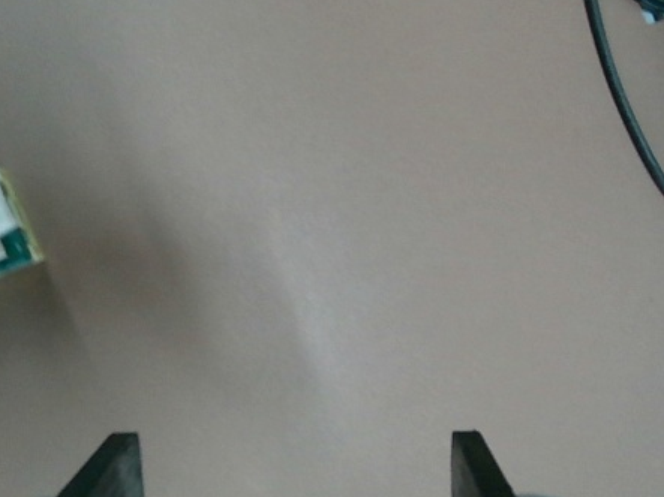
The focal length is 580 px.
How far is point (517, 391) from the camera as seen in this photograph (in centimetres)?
32.8

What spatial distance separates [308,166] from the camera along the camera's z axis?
0.29m

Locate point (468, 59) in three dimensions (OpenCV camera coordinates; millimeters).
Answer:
(74, -103, 314)

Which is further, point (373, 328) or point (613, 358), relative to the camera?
point (613, 358)

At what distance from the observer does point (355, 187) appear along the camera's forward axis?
300mm

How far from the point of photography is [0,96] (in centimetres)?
25.9

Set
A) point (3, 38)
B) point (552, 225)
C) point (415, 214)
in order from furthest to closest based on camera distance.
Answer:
1. point (552, 225)
2. point (415, 214)
3. point (3, 38)

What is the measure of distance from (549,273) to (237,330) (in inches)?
7.00

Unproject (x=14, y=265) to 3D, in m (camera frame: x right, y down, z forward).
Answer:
(-0.133, 0.007, 0.242)

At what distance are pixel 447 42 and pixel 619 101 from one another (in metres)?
0.11

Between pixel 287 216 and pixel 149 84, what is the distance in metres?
0.09

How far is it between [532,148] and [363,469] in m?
0.20

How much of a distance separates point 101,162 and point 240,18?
97mm

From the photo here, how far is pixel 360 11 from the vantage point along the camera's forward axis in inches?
11.76

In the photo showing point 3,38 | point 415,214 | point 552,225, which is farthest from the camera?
point 552,225

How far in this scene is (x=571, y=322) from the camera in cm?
33.5

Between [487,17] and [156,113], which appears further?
[487,17]

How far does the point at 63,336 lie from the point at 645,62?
35.4cm

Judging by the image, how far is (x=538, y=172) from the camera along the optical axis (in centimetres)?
32.7

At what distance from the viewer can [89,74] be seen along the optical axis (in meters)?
0.27

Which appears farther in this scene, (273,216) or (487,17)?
(487,17)

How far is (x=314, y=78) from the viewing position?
0.963 feet

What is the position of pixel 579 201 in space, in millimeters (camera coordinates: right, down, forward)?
(143, -27, 333)
